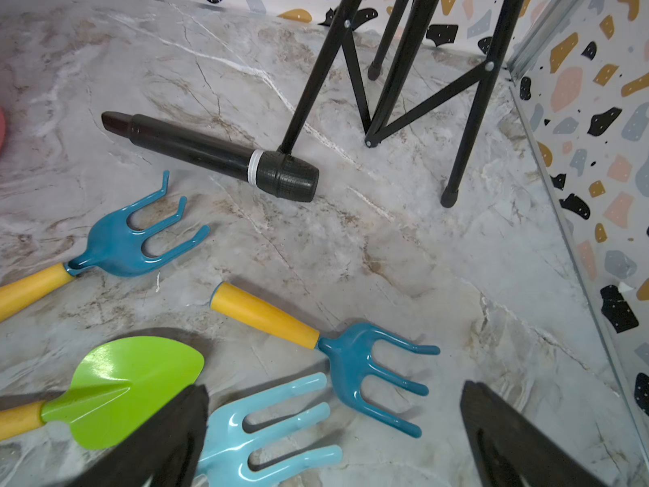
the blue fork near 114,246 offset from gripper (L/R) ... Left by 21.1 cm
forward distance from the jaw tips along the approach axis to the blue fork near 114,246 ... 16.3 cm
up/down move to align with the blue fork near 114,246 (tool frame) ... Down by 3.0 cm
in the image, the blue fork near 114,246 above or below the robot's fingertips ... Above
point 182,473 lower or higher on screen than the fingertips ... Lower
